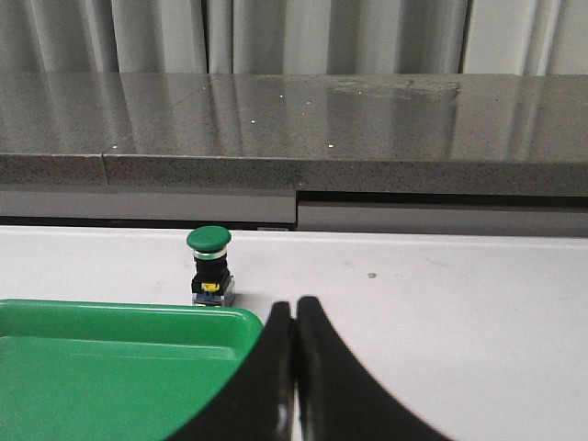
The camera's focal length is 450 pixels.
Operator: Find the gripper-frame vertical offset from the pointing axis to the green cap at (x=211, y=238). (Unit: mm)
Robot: 88 down
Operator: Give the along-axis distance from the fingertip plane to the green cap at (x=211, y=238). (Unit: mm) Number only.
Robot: 257
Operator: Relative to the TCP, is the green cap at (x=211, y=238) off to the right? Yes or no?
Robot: no
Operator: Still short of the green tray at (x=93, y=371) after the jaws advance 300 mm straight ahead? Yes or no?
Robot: no
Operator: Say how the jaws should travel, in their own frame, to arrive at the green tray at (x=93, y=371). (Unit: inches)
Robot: 6.2 to the left, then 6.7 down, then 7.4 forward
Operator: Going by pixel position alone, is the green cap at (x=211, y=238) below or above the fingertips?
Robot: above
